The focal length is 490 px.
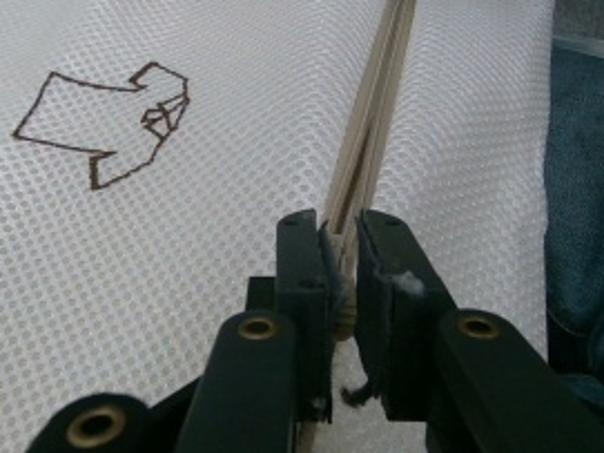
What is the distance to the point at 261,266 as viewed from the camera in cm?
15.2

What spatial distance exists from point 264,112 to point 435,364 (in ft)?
0.451

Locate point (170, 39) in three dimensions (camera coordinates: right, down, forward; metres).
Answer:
(-0.057, -0.082, 0.209)

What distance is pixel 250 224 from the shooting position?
0.162 m

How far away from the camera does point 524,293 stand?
15.6 cm

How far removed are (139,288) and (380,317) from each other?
0.094 m

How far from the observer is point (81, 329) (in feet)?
0.480

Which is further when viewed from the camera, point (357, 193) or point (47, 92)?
point (47, 92)

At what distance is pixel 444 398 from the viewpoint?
7.1cm

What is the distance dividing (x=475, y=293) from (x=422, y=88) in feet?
0.269

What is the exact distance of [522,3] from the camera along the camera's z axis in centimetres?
21.9

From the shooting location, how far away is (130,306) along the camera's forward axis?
149 millimetres

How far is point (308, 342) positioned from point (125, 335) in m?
0.086

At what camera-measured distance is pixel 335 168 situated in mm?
169

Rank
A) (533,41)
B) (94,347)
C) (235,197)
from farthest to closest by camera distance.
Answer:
1. (533,41)
2. (235,197)
3. (94,347)

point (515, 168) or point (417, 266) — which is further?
point (515, 168)

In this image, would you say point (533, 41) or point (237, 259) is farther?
point (533, 41)

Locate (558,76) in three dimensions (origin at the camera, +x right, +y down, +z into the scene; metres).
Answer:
(0.152, -0.089, 0.284)

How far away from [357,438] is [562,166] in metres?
0.224

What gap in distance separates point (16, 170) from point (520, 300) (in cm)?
17.8

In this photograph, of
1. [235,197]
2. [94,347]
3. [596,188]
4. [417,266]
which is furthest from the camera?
[596,188]

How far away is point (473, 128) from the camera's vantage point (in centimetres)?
17.7

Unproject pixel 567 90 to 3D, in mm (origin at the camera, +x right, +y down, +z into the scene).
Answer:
(153, -79, 277)
